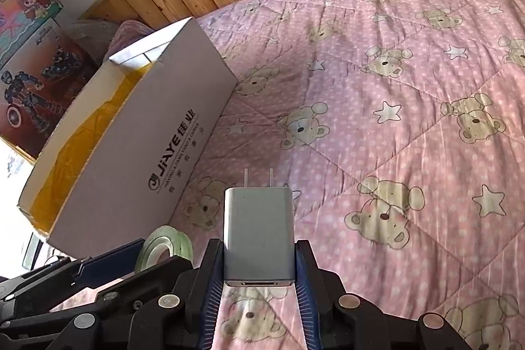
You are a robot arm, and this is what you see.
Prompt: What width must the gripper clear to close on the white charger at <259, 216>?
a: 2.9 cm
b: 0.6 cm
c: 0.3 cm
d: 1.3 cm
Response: a

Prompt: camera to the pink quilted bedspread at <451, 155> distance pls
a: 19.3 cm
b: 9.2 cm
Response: a

